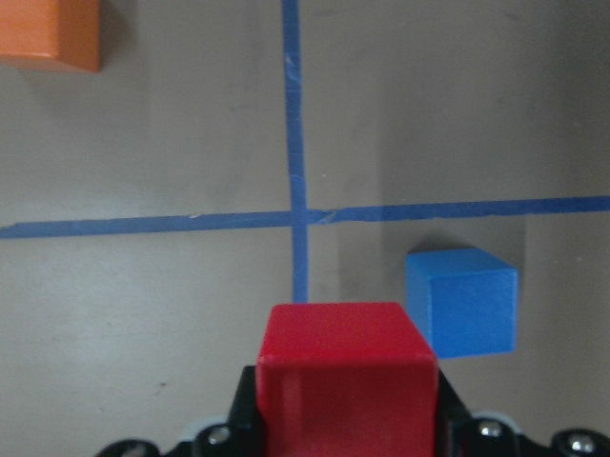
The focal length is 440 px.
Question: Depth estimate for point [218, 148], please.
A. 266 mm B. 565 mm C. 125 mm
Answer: A

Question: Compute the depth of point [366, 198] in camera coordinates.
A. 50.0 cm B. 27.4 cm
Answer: B

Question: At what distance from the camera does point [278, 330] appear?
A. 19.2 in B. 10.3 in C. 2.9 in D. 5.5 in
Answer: D

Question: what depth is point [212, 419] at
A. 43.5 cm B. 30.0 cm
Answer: B

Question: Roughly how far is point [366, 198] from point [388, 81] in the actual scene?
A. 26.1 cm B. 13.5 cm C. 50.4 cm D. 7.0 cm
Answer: D

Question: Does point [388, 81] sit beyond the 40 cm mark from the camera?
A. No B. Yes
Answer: A

